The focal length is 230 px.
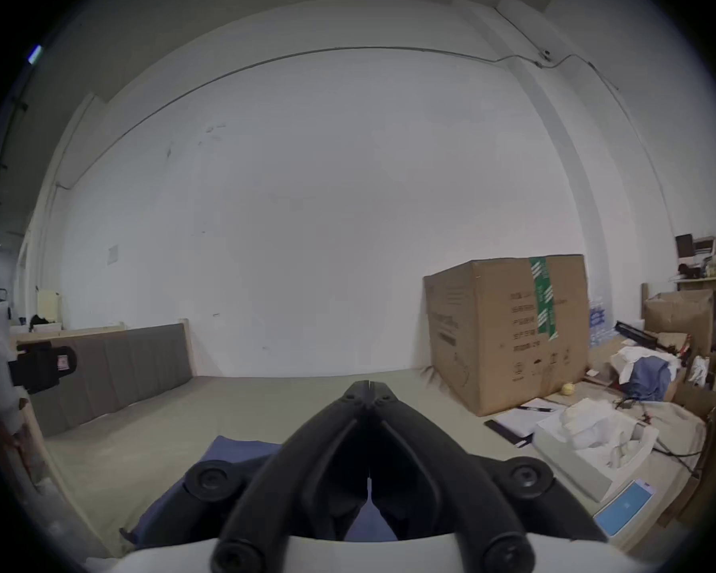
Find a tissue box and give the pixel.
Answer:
(594, 447)

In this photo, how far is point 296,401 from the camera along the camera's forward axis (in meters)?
0.856

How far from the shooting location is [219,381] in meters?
1.105

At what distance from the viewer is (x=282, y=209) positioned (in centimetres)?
125.7

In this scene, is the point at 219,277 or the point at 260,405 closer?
the point at 260,405

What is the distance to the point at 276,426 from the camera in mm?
641

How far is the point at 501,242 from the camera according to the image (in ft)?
3.920

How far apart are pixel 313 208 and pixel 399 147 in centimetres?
66.6

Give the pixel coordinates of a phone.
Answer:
[624,505]

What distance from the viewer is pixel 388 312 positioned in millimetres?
1206

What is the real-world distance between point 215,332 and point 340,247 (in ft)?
3.094

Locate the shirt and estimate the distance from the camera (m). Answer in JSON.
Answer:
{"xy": [232, 451], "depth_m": 0.470}

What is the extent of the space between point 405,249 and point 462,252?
13.21 inches

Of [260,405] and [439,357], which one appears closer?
[260,405]

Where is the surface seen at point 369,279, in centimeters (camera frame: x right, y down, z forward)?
(6.0, -3.9, 121.7)

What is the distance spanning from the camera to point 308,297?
122.5cm

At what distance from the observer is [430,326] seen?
117.6cm

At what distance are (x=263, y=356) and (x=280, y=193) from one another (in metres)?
0.976

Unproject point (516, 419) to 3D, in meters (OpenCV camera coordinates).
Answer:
(0.457, 0.386, 0.478)
